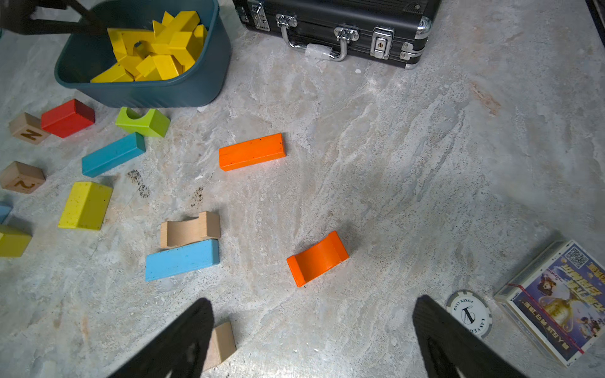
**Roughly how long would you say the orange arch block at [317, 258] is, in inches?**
roughly 2.3 in

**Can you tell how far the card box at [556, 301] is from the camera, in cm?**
roughly 19.8 cm

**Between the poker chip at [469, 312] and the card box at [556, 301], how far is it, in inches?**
roughly 2.9 in

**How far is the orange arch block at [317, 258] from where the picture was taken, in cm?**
roughly 24.0 cm

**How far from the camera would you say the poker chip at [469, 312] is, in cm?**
roughly 21.4 cm

